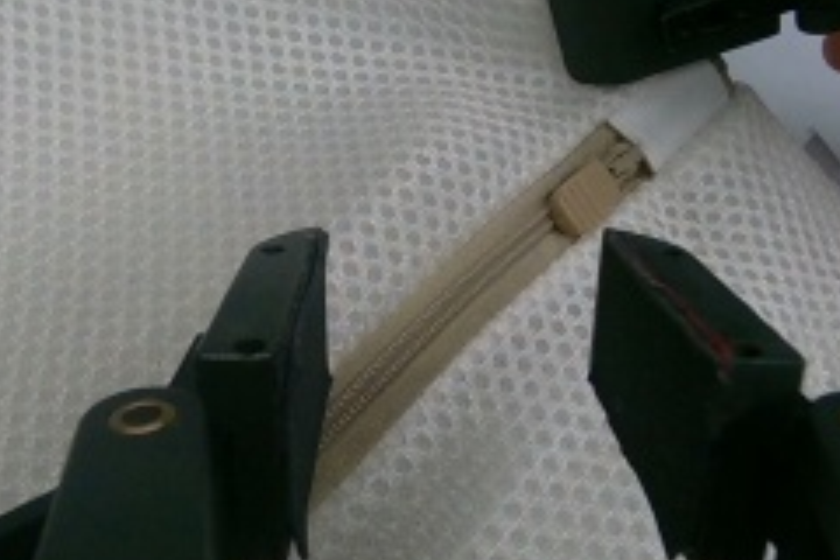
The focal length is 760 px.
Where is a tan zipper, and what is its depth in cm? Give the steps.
Pixel: (470, 292)
Edge pixels: (431, 281), (478, 328)
Apparent size = √((478 − 431)² + (328 − 281)²) = 66 px
Real size ≈ 1.3 cm
Depth = focal length × real size ÷ apparent size = 760 × 1.3 ÷ 66 = 15.0 cm
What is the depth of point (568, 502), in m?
0.127
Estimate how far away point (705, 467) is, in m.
0.074
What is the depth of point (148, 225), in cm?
16.0
